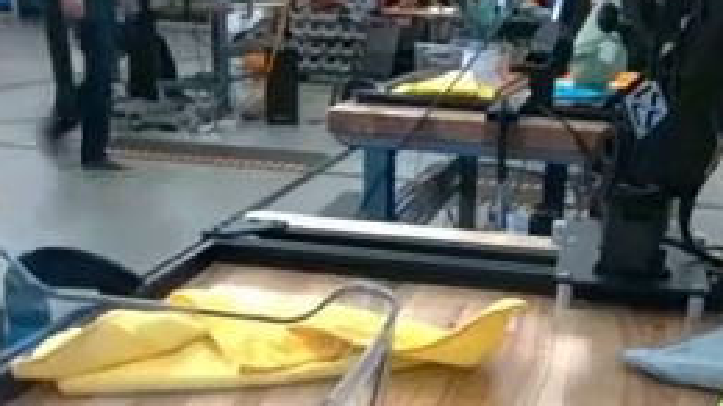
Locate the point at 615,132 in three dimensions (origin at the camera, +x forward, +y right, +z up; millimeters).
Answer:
(732, 209, 58)

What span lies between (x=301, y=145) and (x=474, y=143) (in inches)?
123.24

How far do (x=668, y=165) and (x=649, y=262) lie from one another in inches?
3.41

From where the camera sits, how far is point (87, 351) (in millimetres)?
572

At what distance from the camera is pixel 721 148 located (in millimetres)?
699

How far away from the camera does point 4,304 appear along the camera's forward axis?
0.587 meters

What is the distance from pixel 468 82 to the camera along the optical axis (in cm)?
203.4

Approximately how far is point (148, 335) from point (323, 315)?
0.114 metres

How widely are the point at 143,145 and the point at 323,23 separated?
3.775ft

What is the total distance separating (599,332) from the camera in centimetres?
67.0

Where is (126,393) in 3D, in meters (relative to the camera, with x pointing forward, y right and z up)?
(0.563, -0.142, -0.117)

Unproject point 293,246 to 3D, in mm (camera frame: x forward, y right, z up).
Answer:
(830, -59, -41)

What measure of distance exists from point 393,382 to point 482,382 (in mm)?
59

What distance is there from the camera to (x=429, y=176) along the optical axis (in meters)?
2.465

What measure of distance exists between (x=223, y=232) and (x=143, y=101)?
14.508ft

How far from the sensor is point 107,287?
2.246 ft

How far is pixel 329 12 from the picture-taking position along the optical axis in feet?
15.802

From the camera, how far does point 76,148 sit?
488.6 cm
